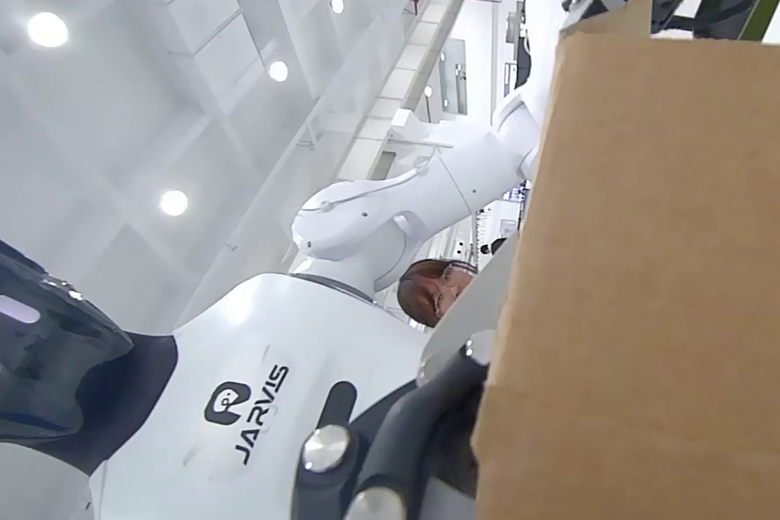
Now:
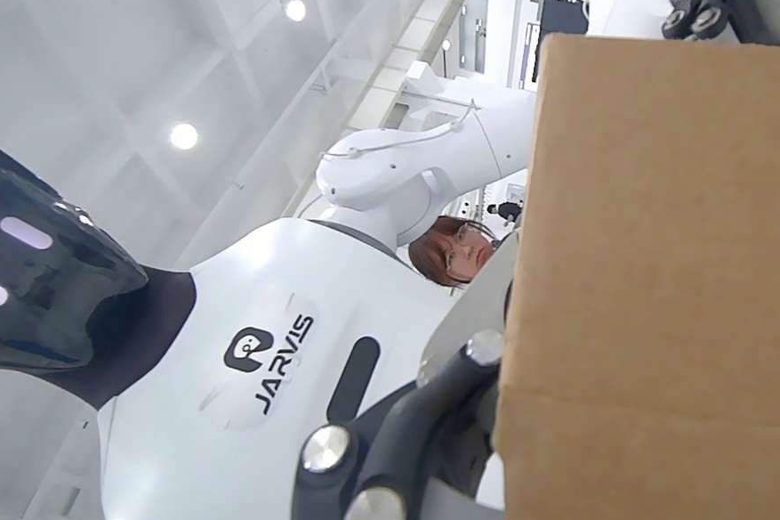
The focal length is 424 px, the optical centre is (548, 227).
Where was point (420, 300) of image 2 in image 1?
[395, 342]
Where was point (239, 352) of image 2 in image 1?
[218, 406]
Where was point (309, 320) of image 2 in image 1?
[284, 369]
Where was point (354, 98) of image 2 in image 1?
[341, 150]
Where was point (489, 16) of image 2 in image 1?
[468, 60]
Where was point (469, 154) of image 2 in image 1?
[437, 197]
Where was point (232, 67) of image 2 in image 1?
[219, 131]
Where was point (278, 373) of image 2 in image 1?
[256, 423]
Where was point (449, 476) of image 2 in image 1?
on the gripper
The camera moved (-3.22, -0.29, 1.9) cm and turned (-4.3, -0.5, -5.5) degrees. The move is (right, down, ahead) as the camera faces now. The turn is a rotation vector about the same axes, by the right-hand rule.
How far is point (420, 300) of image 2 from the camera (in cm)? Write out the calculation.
Same point in image 1: (395, 342)
Lens distortion: small
Corrected for the turn = (395, 342) rotated by (4.3, 0.5, 5.5) degrees = (393, 294)
Shift in x = 393 - 420 = -27 px
Pixels from centre = 393 - 548 = -155 px
Depth = (focal length × move right - pixels from centre × move ahead) / shift = (424 × (-3.22) - (-155) × 1.9) / (-27) = (-1365.28 - (-294.5)) / (-27) = -1070.78 / (-27) = 39.7 cm
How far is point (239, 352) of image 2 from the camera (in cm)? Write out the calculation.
Same point in image 1: (218, 406)
Lens distortion: too large to triangulate
Depth by eye ≈ 29.7 cm
